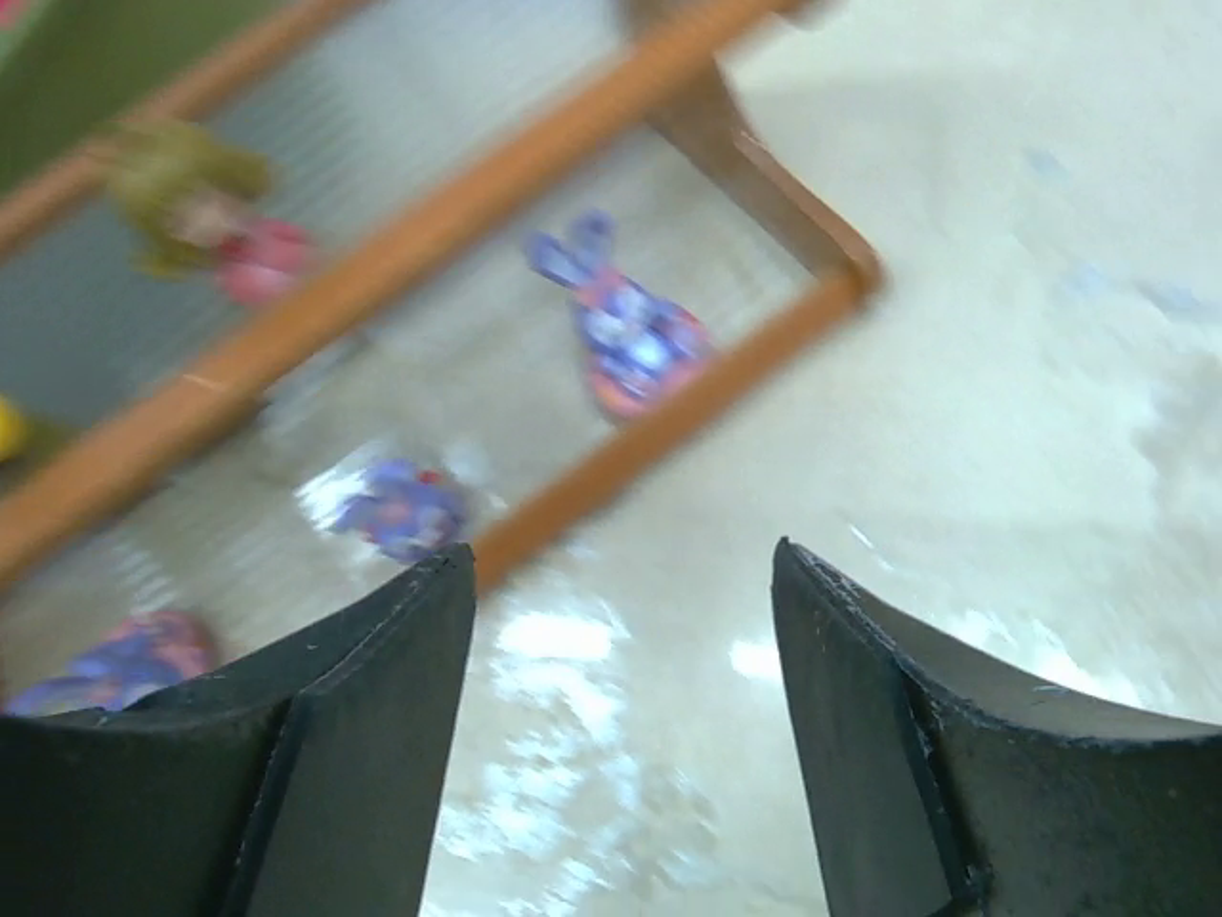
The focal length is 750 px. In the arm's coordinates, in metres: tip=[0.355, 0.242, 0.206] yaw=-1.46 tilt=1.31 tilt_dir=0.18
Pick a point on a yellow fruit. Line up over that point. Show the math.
Yellow fruit: pixel (14, 430)
Spot straight below the gripper: (729, 691)
Error right in the picture: about -0.203 m
Error up in the picture: about 0.062 m
Picture right, in the arm's axes = (cos(yaw), sin(yaw)) = (cos(-1.46), sin(-1.46)) = (0.111, -0.994)
Picture up, in the arm's axes = (-sin(yaw), cos(yaw)) = (0.994, 0.111)
Move = error right * picture right + error up * picture up = -0.203 * (0.111, -0.994) + 0.062 * (0.994, 0.111) = (0.039, 0.209) m
New position = tip + move = (0.355, 0.242) + (0.039, 0.209) = (0.394, 0.451) m
Distance to move = sqrt(0.039^2 + 0.209^2) = 0.213 m
Lined up before the move (within 0.02 m)? 0.213 >= 0.02, so no
